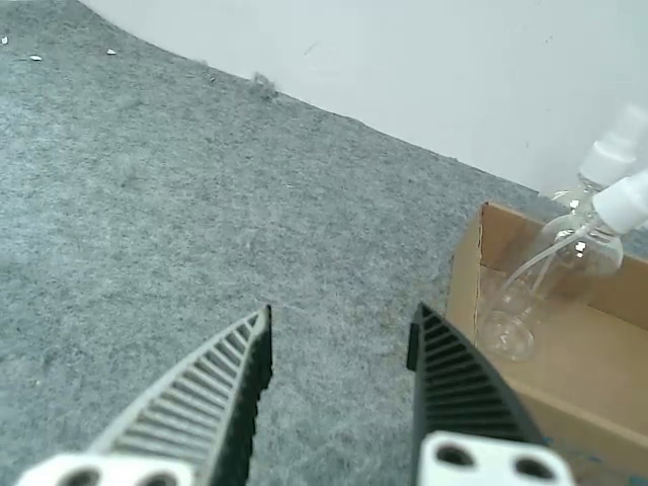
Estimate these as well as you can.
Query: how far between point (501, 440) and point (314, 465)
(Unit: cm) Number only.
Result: 16.2
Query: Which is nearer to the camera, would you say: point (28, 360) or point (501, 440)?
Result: point (501, 440)
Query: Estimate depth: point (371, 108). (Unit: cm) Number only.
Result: 55.2
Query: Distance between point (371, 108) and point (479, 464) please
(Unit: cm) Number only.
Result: 52.3
